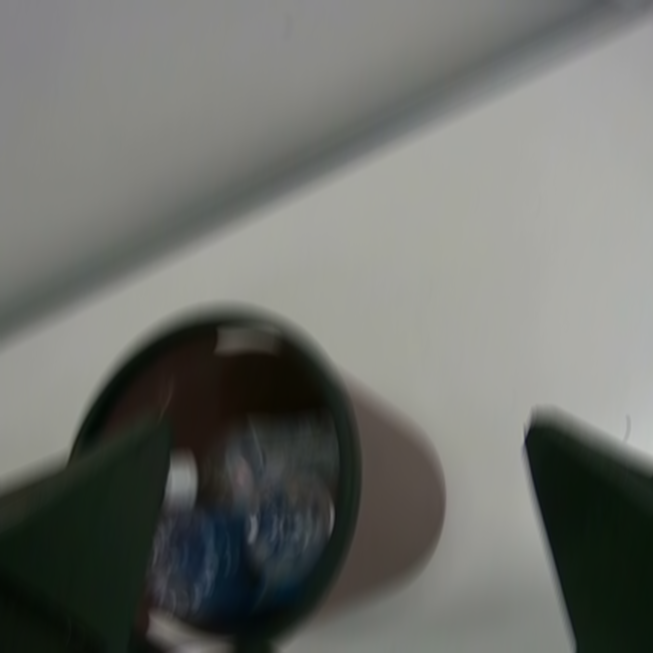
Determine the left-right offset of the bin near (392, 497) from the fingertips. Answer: right: 2.6 cm
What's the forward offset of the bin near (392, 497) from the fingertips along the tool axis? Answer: 9.1 cm
